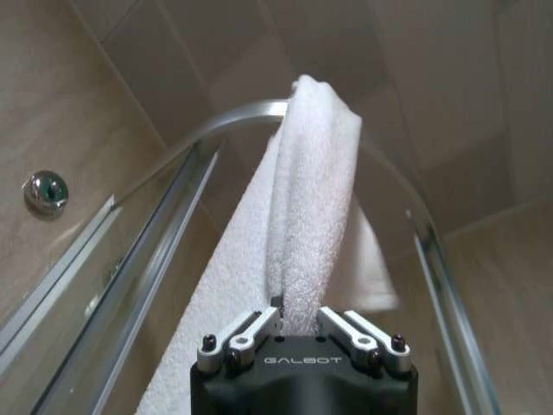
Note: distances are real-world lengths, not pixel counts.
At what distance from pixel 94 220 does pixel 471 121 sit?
127.3cm

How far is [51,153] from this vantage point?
0.79m

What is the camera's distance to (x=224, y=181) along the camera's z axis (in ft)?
4.04

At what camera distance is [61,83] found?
88.2cm

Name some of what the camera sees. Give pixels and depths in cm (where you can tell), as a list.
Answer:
- shower rail (233,118): 69.0 cm
- white towel (311,215)

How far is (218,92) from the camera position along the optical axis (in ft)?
3.48

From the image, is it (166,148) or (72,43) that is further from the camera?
(166,148)

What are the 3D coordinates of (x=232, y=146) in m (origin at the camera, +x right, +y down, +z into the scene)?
(-0.189, -0.199, 1.135)

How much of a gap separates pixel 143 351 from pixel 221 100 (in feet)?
2.30

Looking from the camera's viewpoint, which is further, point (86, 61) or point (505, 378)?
point (86, 61)

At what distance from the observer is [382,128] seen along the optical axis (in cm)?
105.0

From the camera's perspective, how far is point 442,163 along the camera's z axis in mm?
1091

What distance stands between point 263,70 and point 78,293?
0.76 m

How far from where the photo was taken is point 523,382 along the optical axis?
0.81 meters

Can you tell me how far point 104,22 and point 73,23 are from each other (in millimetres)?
95

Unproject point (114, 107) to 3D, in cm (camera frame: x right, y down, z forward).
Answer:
(-60.6, -28.8, 102.6)

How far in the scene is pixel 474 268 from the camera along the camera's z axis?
109.5 centimetres
